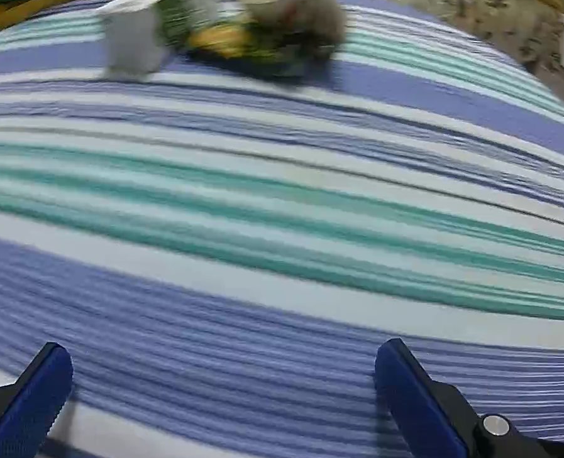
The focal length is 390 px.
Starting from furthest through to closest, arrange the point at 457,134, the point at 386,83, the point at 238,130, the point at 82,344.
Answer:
the point at 386,83
the point at 457,134
the point at 238,130
the point at 82,344

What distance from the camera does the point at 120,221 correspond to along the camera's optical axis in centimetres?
15.5

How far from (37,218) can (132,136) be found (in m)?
0.069

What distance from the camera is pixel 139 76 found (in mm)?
232

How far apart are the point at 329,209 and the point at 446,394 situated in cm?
10.0

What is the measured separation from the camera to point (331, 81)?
243mm

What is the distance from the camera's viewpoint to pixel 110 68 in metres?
0.239

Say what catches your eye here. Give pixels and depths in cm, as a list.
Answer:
- white carton [157,27]: 22.7 cm
- striped cloth [214,225]: 15.8 cm
- grey wad [302,11]: 22.2 cm

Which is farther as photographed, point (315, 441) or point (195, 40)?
point (195, 40)

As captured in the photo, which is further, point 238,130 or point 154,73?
point 154,73

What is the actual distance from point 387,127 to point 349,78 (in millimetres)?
56

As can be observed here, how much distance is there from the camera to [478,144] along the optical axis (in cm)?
21.8

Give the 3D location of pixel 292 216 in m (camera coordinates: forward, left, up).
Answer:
(0.165, -0.005, 0.005)

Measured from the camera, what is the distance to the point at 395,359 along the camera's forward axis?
107mm

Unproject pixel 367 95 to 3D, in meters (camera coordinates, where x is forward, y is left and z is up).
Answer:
(0.235, -0.057, 0.085)

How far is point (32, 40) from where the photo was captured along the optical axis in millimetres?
283

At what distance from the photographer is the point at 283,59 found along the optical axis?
237 mm

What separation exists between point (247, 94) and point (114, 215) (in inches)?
4.47
